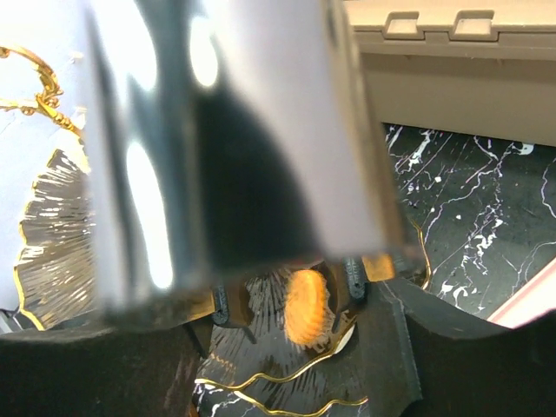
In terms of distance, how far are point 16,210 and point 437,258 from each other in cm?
62.8

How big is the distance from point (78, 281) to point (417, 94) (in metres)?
0.32

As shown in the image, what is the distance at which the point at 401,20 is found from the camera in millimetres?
265

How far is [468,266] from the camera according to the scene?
1.132 ft

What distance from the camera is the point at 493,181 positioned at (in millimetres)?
365

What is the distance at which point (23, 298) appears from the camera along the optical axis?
0.20m

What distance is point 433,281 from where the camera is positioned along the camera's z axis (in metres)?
0.35

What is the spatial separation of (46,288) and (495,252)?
0.35 m

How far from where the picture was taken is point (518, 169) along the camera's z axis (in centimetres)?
35.9

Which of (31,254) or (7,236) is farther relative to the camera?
(7,236)

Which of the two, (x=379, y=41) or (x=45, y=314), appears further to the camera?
(x=379, y=41)

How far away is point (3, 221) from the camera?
61.3cm

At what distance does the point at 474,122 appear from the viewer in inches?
14.24

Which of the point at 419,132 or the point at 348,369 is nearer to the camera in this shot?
the point at 348,369

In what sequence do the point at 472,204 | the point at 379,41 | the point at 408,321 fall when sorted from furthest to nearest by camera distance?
the point at 472,204 → the point at 379,41 → the point at 408,321

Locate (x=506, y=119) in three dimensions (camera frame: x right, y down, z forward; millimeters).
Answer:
(213, -83, 334)

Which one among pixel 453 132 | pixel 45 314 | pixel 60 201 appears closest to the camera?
pixel 45 314

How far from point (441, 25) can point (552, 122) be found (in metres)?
0.15

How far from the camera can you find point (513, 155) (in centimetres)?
36.6

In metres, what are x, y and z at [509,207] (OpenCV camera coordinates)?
(0.225, -0.001, 0.348)

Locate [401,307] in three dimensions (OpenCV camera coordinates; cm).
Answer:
(2.8, 2.2, 8.2)

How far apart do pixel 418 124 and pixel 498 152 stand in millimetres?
88

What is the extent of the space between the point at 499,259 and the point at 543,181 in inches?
3.53
